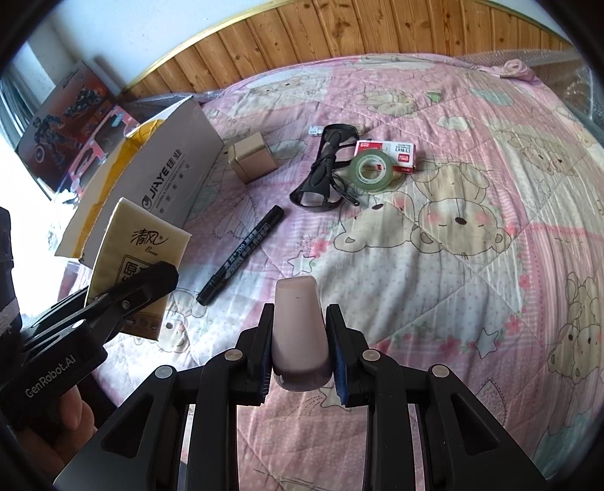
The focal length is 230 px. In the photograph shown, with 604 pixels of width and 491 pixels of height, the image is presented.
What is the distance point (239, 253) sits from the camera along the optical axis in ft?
0.779

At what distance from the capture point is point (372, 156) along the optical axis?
0.232 metres

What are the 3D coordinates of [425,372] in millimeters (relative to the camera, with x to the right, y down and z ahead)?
(47, 45, 69)

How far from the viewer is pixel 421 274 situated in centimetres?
17.8

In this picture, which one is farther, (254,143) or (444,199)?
(254,143)

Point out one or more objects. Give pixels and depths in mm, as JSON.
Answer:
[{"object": "pale pink tube", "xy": [298, 336], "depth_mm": 89}]

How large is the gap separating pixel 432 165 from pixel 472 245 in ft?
0.357

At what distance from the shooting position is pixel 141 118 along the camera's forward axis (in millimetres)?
613

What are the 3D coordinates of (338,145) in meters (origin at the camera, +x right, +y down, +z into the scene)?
(0.047, -0.126, 0.258)

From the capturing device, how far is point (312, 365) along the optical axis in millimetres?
80

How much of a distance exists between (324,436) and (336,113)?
0.418 m

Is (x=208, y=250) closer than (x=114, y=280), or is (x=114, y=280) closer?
(x=114, y=280)

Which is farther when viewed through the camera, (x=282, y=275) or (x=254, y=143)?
(x=254, y=143)

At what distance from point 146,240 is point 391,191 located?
0.738ft

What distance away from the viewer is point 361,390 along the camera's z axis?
66 millimetres

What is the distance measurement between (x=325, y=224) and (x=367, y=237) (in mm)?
46

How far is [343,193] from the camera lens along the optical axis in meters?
0.233

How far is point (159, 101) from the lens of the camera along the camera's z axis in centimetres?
59.7
